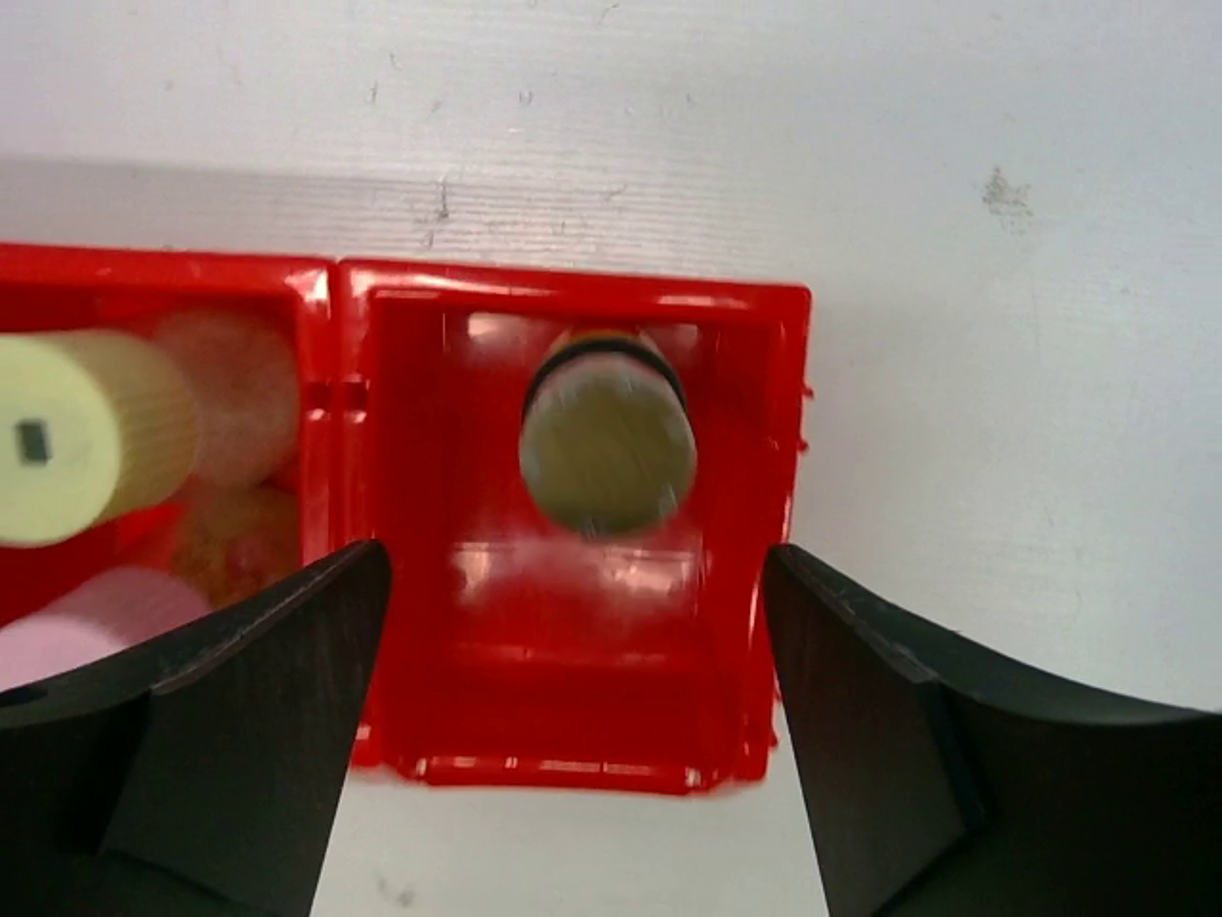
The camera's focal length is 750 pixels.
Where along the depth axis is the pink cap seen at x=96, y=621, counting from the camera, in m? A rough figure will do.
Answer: It's 0.17 m away.
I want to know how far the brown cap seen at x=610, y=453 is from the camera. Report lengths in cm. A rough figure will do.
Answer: Approximately 11 cm.
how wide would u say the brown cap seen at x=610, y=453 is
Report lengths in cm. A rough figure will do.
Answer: Roughly 3 cm.
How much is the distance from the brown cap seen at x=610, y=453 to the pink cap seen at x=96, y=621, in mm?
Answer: My estimate is 138 mm.
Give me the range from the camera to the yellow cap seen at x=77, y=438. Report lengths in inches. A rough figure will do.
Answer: Roughly 6 in from the viewpoint.
